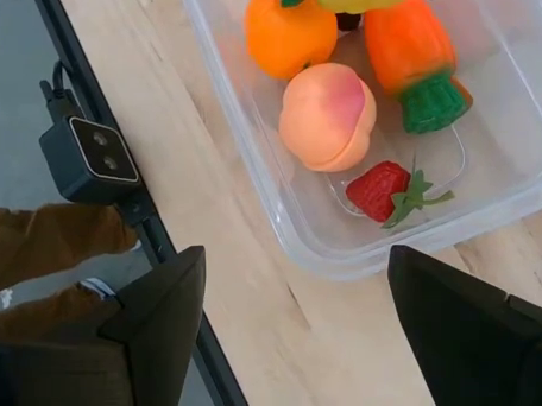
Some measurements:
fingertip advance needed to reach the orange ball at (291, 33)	120 millimetres
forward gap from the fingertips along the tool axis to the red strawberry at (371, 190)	94 millimetres
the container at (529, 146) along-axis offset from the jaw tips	106 millimetres
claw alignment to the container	Right by 131 millimetres and up by 8 millimetres
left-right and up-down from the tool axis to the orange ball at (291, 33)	Right by 2 millimetres and up by 64 millimetres
